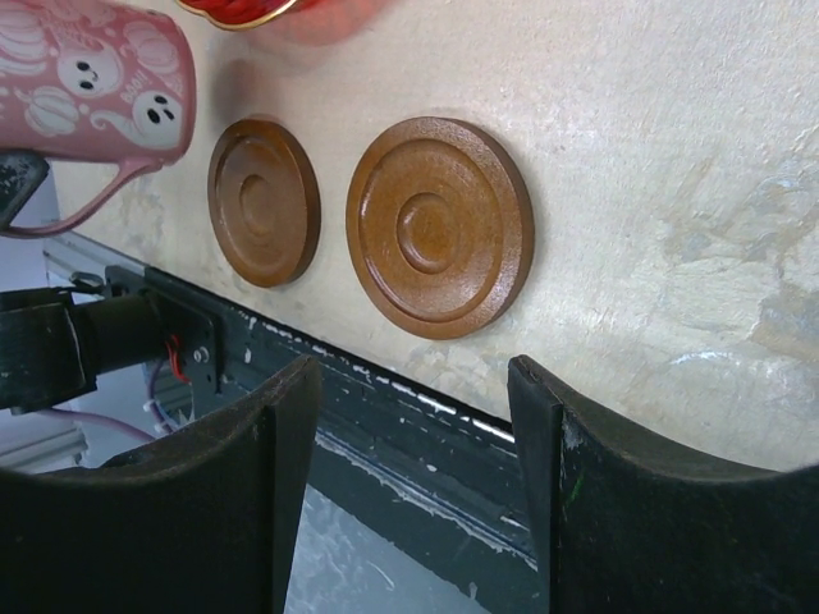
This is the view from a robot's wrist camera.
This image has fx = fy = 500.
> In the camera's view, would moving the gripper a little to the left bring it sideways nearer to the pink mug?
Yes
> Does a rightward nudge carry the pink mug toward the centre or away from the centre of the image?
Toward the centre
